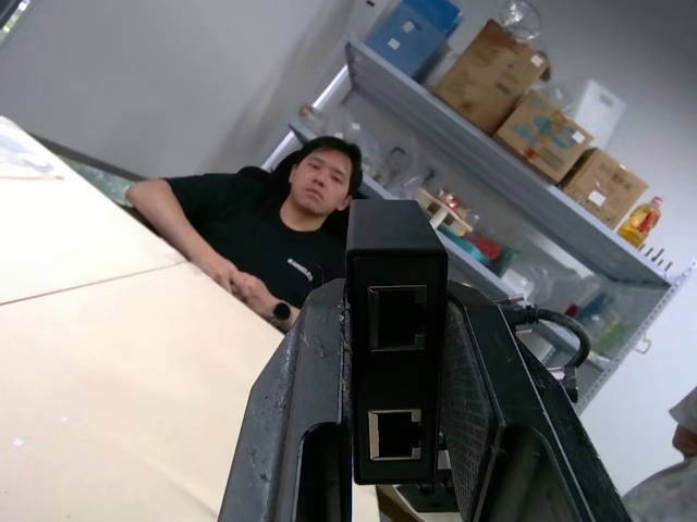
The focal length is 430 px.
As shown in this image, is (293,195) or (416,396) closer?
(416,396)

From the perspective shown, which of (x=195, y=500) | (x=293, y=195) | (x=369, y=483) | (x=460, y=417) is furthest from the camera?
(x=293, y=195)

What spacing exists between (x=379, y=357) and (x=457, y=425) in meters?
0.021

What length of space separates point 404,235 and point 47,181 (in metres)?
0.666

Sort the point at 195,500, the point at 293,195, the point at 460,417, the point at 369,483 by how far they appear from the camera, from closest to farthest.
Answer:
1. the point at 460,417
2. the point at 369,483
3. the point at 195,500
4. the point at 293,195

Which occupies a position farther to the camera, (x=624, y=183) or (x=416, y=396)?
(x=624, y=183)

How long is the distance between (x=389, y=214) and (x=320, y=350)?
0.153 ft

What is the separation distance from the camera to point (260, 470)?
57mm

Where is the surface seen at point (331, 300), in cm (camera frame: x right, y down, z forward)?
(-0.3, 0.8, 8.4)

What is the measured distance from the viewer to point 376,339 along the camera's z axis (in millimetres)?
88

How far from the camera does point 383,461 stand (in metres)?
0.096

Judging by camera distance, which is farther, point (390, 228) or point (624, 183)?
point (624, 183)

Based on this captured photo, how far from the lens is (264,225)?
1097 mm

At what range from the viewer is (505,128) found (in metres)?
1.394

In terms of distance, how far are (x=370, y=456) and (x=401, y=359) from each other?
24 mm

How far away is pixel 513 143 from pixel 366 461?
4.813 feet

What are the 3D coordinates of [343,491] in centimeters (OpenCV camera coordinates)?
(-0.1, 3.4, 6.3)

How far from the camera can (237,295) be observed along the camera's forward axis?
924mm

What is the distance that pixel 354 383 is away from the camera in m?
0.090

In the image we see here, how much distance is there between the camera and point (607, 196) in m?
1.411

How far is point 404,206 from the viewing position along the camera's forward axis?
0.374 feet

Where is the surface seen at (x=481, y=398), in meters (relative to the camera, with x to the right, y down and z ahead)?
(0.020, 0.020, 0.063)

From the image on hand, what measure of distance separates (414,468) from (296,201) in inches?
42.06
